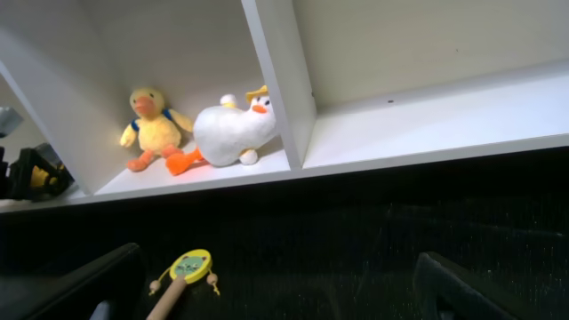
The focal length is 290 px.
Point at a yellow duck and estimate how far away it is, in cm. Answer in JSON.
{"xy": [156, 130], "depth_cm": 39.3}
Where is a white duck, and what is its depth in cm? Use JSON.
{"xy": [234, 130], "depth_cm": 30.7}
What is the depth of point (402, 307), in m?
0.226
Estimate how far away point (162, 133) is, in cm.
39.5
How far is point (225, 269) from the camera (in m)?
0.314
